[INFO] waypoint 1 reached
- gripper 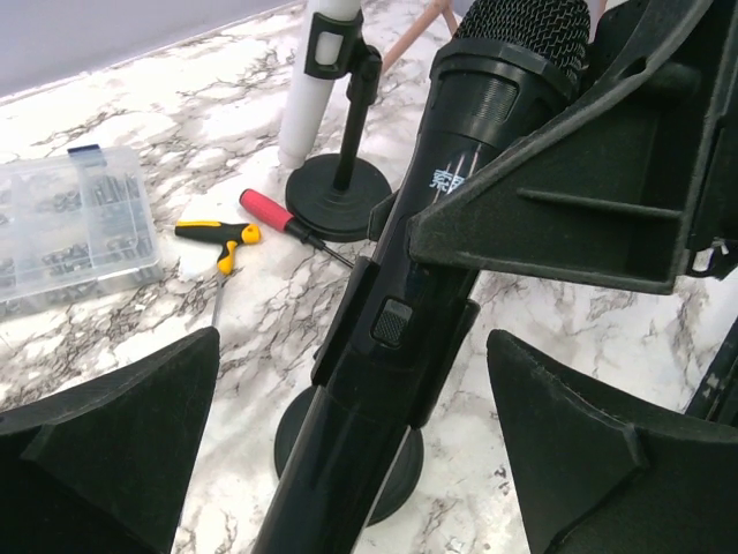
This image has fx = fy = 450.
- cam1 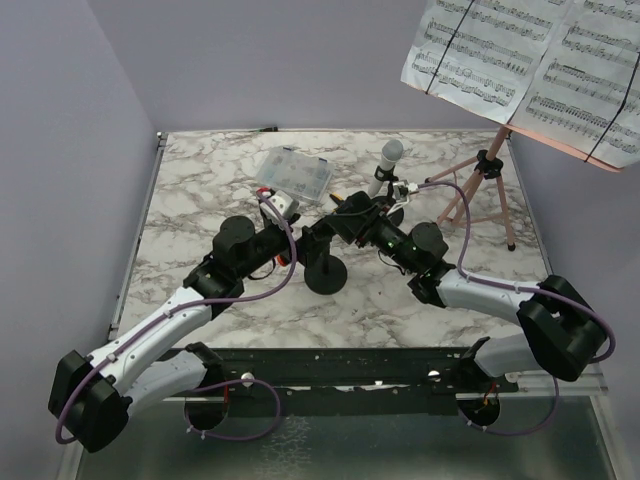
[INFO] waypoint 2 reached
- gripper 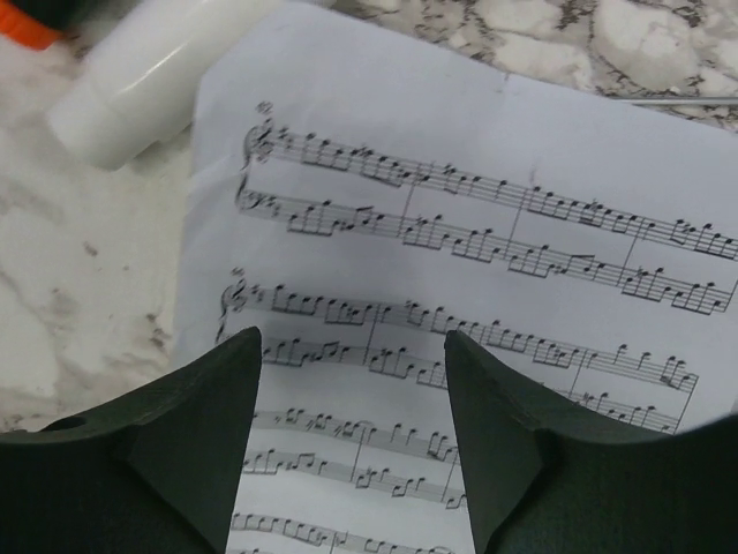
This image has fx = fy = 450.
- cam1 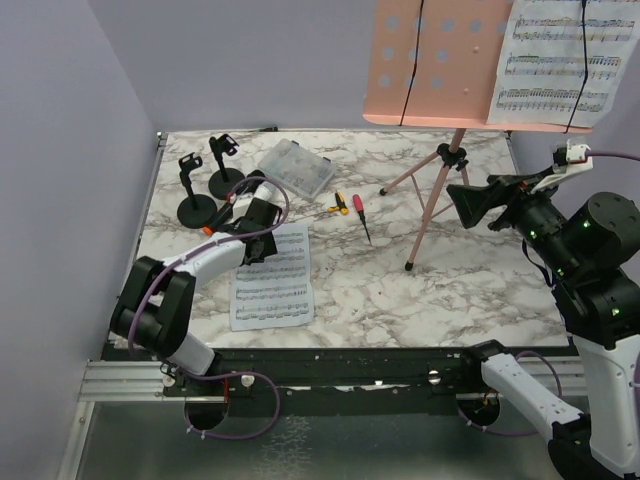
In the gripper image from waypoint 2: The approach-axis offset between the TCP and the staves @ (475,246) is 0.03 m.
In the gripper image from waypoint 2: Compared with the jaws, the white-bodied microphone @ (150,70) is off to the left.
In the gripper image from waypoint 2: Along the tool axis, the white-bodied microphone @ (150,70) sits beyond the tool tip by 0.04 m.
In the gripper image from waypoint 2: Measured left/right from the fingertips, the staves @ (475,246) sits 0.04 m right.
